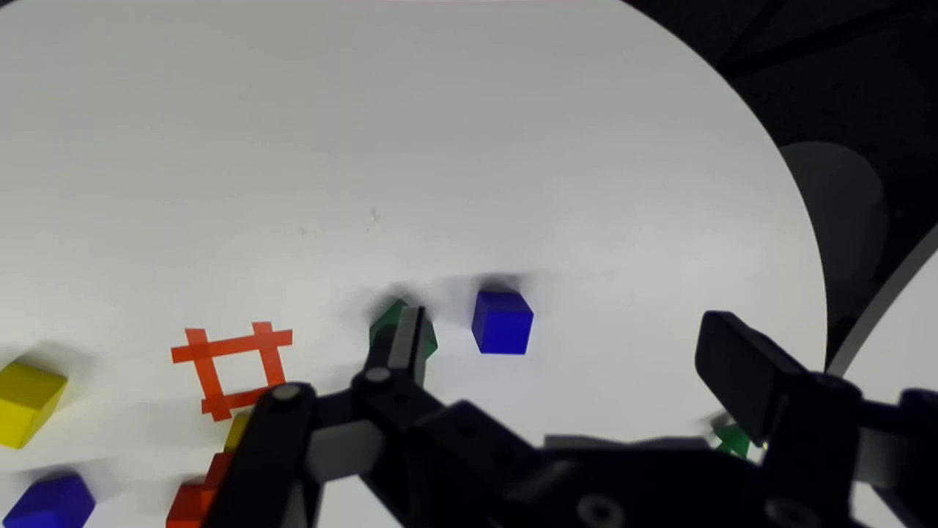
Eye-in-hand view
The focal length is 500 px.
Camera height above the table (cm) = 48.4
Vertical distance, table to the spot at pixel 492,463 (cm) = 42.1
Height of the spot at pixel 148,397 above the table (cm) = 0.0
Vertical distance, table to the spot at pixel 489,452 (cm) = 41.8
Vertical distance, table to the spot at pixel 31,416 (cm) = 5.1
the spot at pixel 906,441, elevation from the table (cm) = 42.0
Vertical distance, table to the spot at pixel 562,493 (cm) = 43.1
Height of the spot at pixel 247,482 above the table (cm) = 41.3
